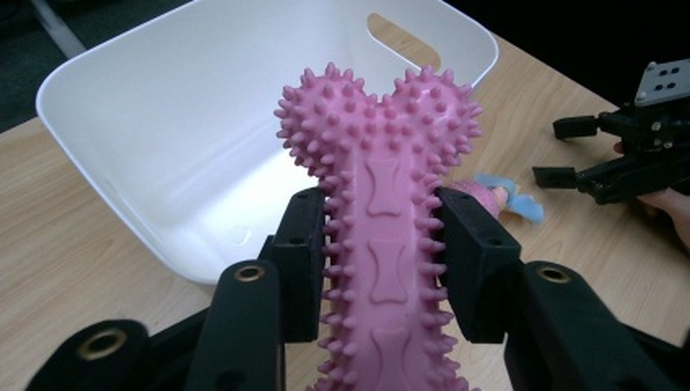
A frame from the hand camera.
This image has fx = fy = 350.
### The pink spiky bone-shaped toy near (383, 202) or the bin near (148, 137), which one's closer?
A: the bin
B: the pink spiky bone-shaped toy
B

### Please report how much more distance separates the camera from the spot at pixel (220, 149) than from the spot at pixel (308, 325).
A: 18.5 centimetres
B: 25.9 centimetres
B

### Which is farther from the spot the photo was taken from, the spot at pixel (445, 93) or the spot at pixel (43, 308)?
A: the spot at pixel (43, 308)
B: the spot at pixel (445, 93)
A

### What depth would a depth sensor at the camera report for the spot at pixel (253, 241)?
A: 19.0 centimetres
B: 30.8 centimetres
B

### Next: the spot at pixel (209, 267) or the spot at pixel (253, 140), which is closer to the camera?
A: the spot at pixel (253, 140)
B: the spot at pixel (209, 267)
B

### Please determine how far apart the spot at pixel (308, 325) and the bin near (148, 137) are.
A: 5.2 centimetres
B: 11.4 centimetres
C: 55.0 centimetres
D: 25.0 centimetres
D

